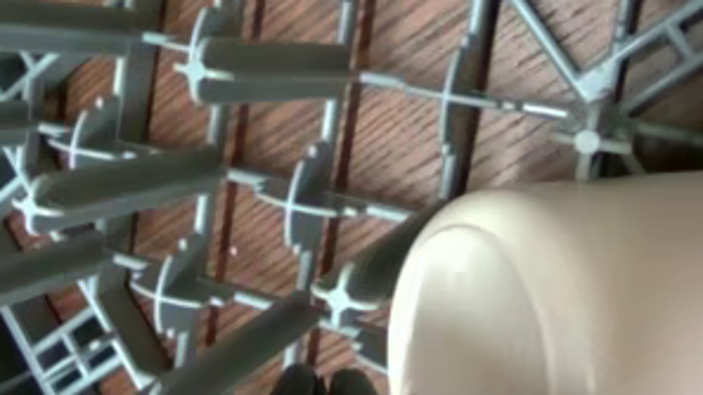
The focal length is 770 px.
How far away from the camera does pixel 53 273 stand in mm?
232

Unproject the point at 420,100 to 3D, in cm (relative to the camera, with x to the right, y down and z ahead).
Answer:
(2.0, -2.9, 22.6)

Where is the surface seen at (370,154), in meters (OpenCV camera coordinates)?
(0.006, -0.013, 0.234)

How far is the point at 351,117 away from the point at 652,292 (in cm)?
13.6

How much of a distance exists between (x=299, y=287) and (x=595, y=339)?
0.454ft

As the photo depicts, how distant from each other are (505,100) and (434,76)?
2.6cm

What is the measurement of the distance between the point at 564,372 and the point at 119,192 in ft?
0.400

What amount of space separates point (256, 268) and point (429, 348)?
0.134 meters

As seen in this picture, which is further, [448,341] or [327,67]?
[327,67]

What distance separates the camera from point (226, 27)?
8.91 inches

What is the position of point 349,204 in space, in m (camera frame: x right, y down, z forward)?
(-0.001, 0.002, 0.224)

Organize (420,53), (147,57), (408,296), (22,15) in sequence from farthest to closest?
(147,57), (420,53), (22,15), (408,296)

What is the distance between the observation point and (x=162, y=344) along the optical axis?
0.272 meters

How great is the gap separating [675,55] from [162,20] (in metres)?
0.160

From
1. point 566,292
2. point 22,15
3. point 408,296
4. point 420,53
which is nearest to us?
point 566,292

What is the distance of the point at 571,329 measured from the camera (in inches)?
4.26

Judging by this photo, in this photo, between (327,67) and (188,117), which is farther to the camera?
(188,117)

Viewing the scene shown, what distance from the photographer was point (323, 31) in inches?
9.18

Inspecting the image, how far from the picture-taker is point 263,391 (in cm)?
25.2

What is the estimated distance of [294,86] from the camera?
7.37 inches

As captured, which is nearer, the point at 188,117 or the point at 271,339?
the point at 271,339

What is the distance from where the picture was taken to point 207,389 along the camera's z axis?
17.6 cm

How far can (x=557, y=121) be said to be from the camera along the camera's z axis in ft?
0.692
